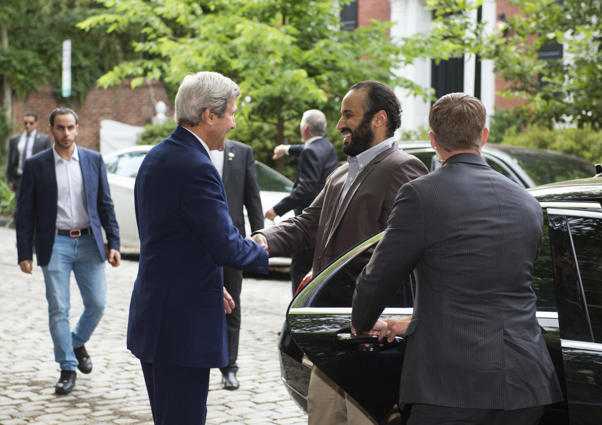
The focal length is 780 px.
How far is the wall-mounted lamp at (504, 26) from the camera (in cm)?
915.6
